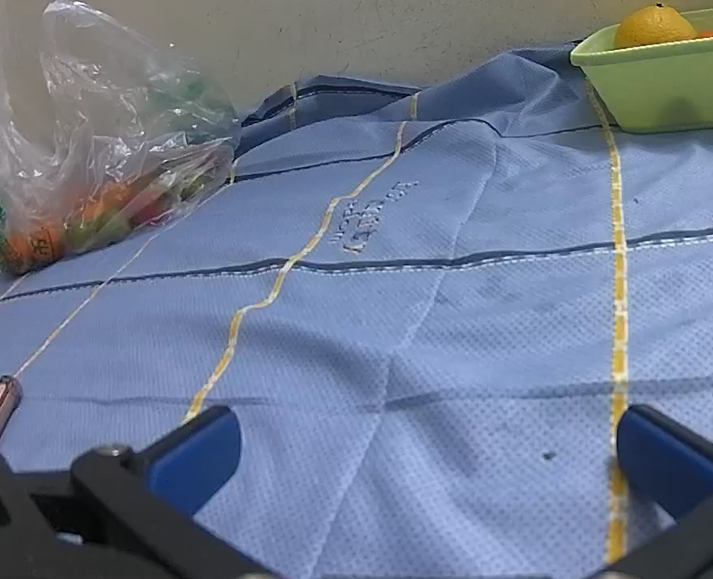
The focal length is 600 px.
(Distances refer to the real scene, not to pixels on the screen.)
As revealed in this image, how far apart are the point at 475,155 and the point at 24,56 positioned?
351 mm

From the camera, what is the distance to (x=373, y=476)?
0.542 ft

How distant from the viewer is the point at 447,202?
0.308 meters

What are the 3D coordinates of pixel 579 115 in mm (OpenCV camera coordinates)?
(148, -117, 370)

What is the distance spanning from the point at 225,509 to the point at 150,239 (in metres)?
0.290

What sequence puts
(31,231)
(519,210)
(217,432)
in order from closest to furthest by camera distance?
(217,432)
(519,210)
(31,231)

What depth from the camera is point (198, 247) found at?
368mm

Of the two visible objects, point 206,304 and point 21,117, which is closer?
point 206,304

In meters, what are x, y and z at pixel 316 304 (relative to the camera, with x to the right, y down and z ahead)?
(-0.017, 0.006, 0.257)

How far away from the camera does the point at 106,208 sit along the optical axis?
17.62 inches

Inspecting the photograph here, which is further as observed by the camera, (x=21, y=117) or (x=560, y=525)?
(x=21, y=117)

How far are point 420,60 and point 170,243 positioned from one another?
0.834 feet

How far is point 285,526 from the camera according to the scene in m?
0.160

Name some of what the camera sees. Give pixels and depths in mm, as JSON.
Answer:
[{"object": "blue checked sheet", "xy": [502, 283], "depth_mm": 227}]

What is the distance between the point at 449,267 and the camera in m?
0.250

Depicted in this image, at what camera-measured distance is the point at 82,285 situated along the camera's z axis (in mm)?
389

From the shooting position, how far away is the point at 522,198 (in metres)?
0.283

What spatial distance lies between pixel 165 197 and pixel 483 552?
39.2 cm
